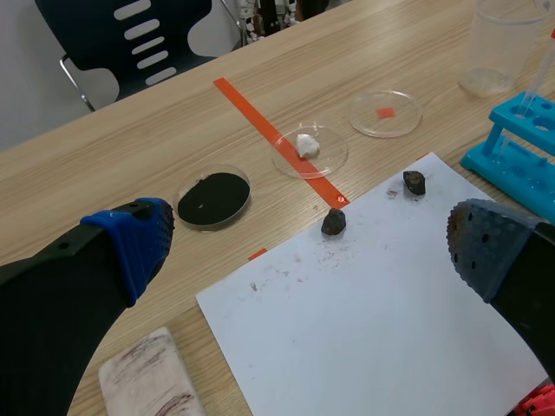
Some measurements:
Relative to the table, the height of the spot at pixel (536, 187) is 0.7 inches.
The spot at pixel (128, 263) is 8.5 inches above the table.
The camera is 11.4 inches above the table.
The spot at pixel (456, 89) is 0.0 inches above the table.
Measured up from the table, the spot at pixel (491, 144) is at 1.2 inches.
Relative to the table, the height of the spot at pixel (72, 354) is 8.6 inches.
